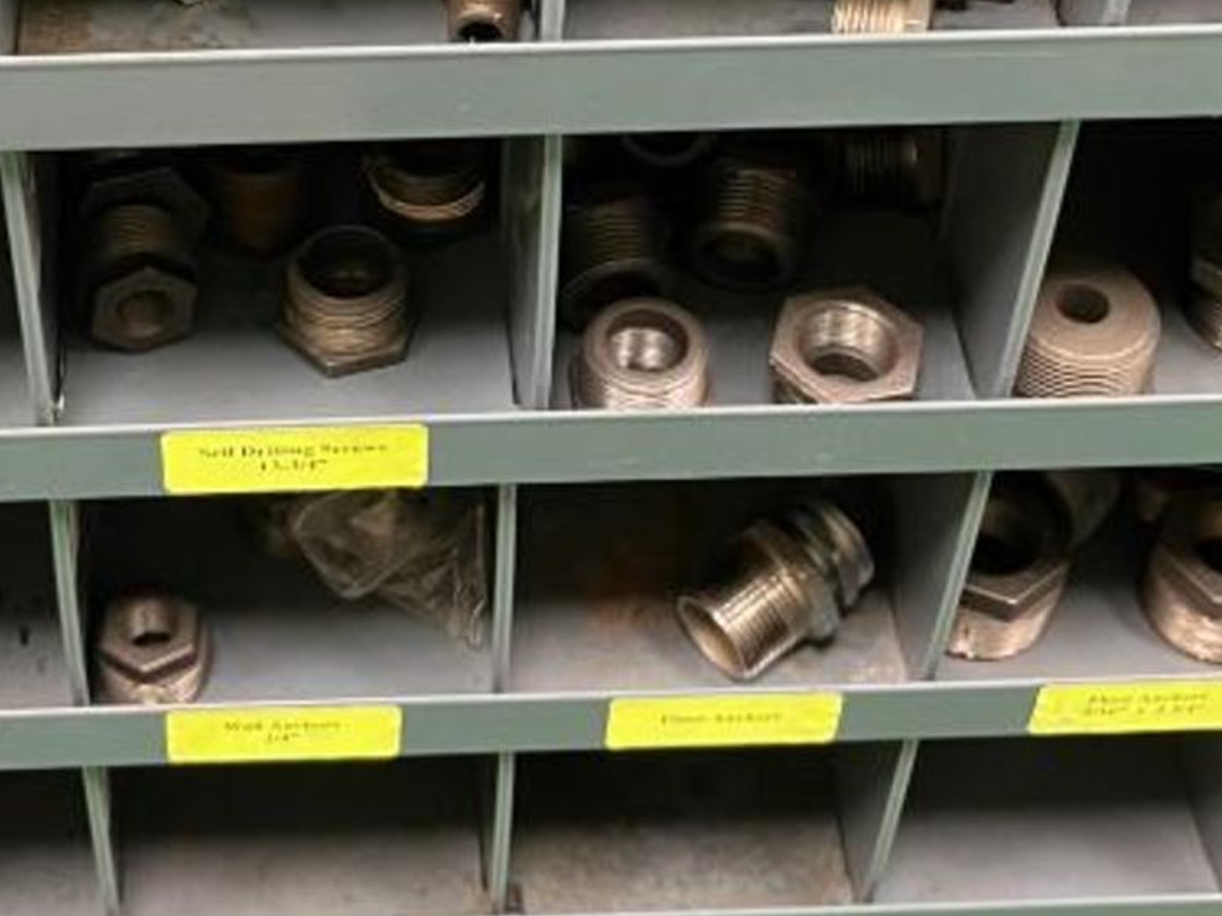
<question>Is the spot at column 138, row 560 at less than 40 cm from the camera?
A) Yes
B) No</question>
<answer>B) No</answer>
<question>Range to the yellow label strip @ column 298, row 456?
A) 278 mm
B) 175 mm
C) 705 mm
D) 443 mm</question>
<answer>C) 705 mm</answer>
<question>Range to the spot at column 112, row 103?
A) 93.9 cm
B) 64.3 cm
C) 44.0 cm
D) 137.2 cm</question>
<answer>B) 64.3 cm</answer>
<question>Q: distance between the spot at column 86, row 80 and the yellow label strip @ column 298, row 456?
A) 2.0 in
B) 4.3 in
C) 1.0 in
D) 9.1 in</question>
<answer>B) 4.3 in</answer>
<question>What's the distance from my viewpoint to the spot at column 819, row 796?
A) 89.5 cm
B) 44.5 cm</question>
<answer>A) 89.5 cm</answer>
